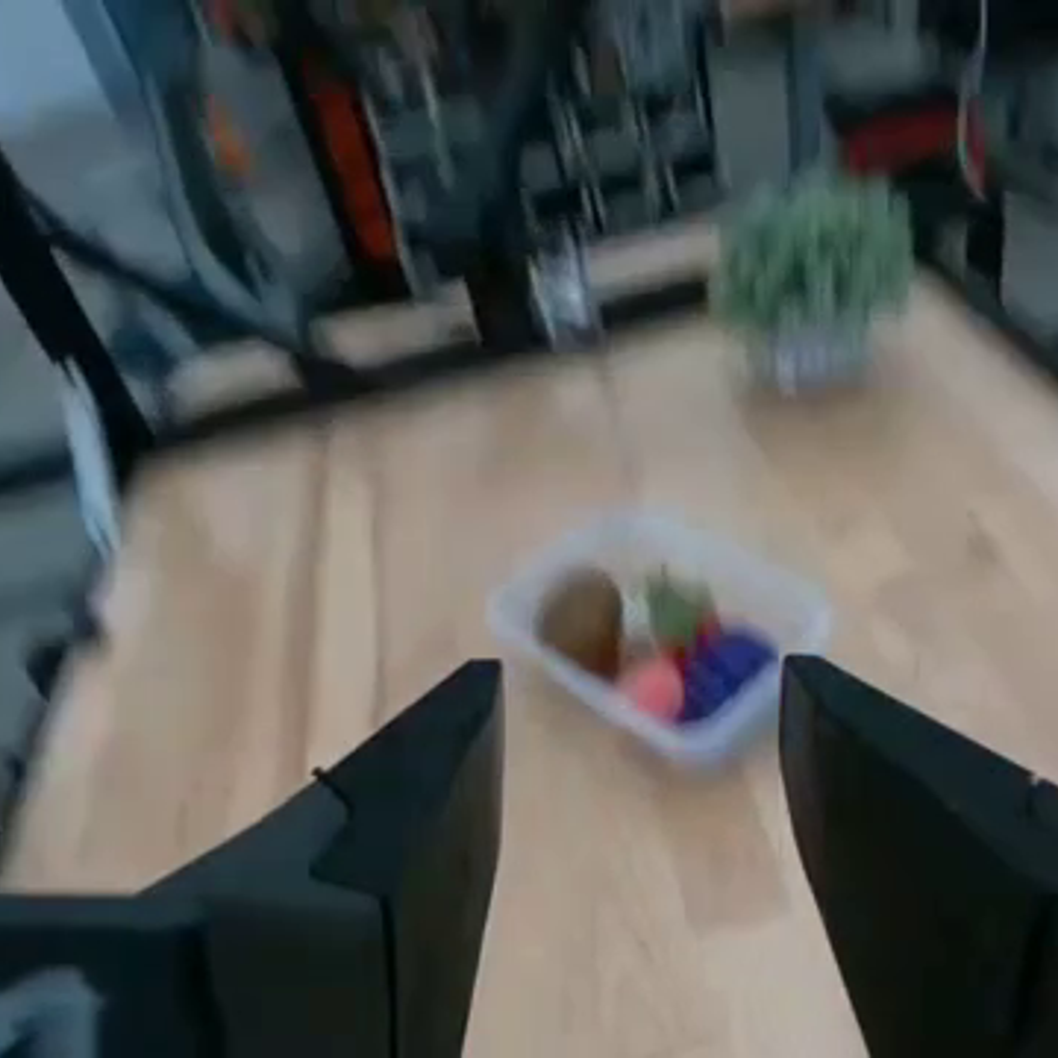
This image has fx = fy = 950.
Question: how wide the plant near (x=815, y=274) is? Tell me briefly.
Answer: Width-wise, the plant near (x=815, y=274) comes in at 0.132 meters.

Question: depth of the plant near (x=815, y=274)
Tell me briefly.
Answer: The plant near (x=815, y=274) appears at a camera distance of 0.649 meters.

